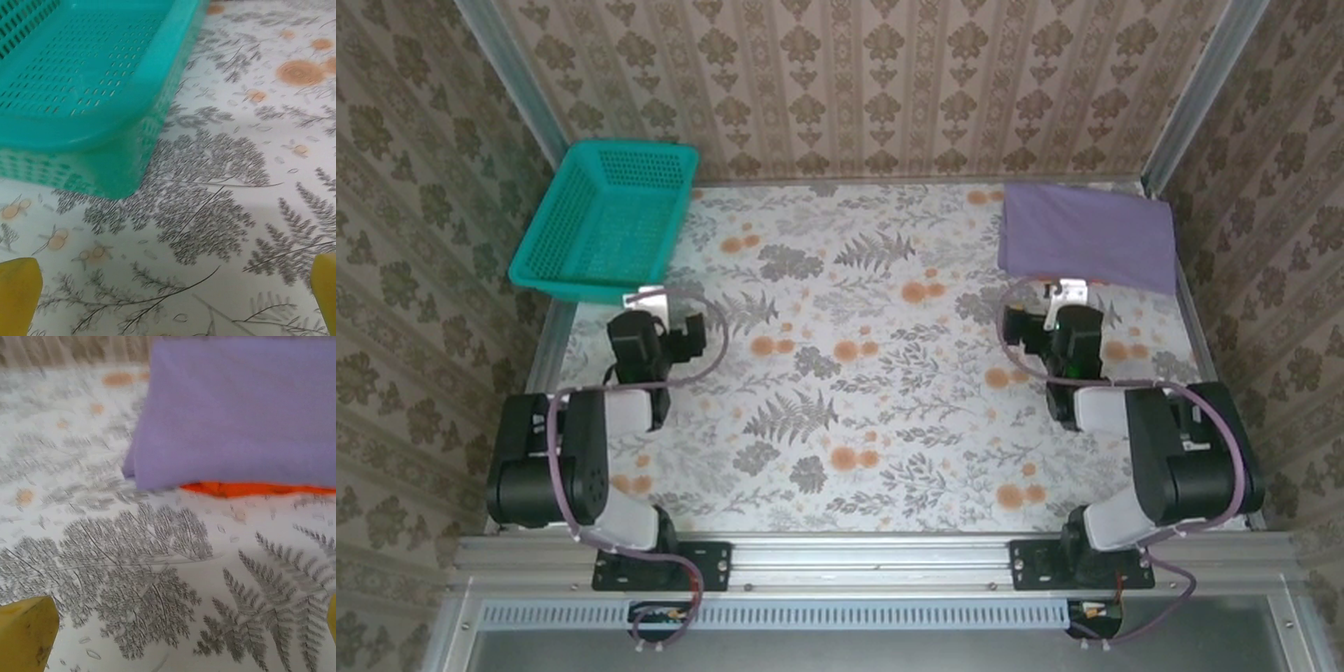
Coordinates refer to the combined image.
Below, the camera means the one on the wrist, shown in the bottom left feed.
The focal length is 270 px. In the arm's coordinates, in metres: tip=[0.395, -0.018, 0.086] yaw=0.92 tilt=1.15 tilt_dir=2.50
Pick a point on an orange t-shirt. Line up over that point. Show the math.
Orange t-shirt: at (271, 489)
Spot straight below the gripper: (195, 655)
Error right in the picture ≈ 0.063 m
Error up in the picture ≈ 0.112 m
Picture right, in the arm's axes = (cos(yaw), sin(yaw)) = (cos(0.92), sin(0.92)) = (0.606, 0.796)
Picture up, in the arm's axes = (-sin(yaw), cos(yaw)) = (-0.796, 0.606)
Move = error right × picture right + error up × picture up = 0.063 × (0.606, 0.796) + 0.112 × (-0.796, 0.606) = (-0.051, 0.118) m
Goal = tip + move = (0.395, -0.018) + (-0.051, 0.118) = (0.344, 0.100) m
Distance to move = √((-0.051)² + 0.118²) = 0.129 m
Already lined up (within 0.02 m)? 0.129 ≥ 0.02, so no
